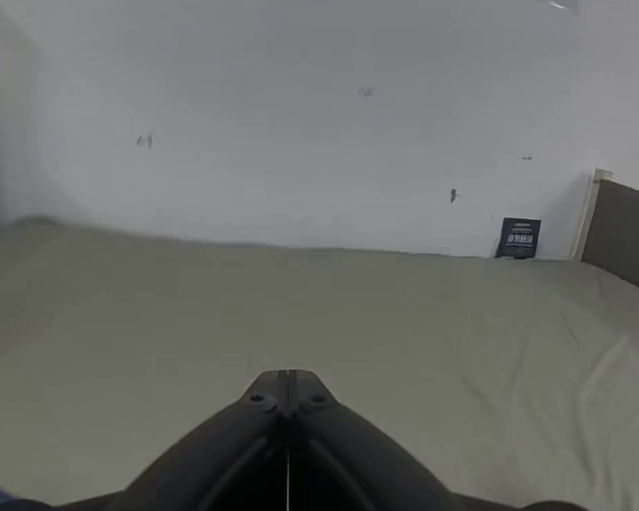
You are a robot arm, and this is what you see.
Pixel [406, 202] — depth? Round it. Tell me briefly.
The depth of pixel [406, 202] is 47 inches.

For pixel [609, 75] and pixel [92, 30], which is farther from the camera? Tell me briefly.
Between pixel [609, 75] and pixel [92, 30], the greater distance from the camera belongs to pixel [609, 75].

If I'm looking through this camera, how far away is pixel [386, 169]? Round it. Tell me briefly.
Relative to the camera, pixel [386, 169] sits at a depth of 46 inches.

